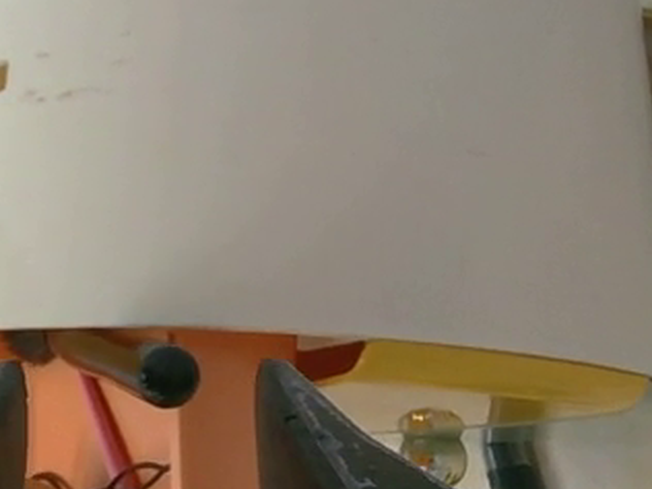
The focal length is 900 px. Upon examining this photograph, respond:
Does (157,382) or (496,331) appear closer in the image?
(157,382)

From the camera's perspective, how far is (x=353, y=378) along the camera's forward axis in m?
0.178

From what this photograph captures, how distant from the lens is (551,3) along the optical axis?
0.225m

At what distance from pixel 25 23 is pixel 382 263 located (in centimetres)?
9.2

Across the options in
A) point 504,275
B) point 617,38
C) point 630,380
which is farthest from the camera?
point 617,38

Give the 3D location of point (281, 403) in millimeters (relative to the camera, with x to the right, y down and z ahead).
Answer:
(-6, 21, 121)

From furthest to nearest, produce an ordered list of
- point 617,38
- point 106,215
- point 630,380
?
point 617,38 → point 630,380 → point 106,215

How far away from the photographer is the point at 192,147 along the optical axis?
173 millimetres

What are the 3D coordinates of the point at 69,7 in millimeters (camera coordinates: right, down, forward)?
(-55, -51, 184)

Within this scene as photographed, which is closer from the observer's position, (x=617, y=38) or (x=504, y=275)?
(x=504, y=275)

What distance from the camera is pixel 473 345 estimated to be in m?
0.181

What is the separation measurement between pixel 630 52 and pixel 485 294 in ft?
0.339

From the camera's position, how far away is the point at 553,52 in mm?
221

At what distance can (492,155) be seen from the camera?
0.197 metres

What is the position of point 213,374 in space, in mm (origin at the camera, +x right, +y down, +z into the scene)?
(-22, 25, 172)

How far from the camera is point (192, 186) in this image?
0.560 ft

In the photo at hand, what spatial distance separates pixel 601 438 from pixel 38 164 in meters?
0.240

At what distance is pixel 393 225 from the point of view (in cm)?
18.0

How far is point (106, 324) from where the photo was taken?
0.535ft

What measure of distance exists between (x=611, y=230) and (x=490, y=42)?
0.053 metres
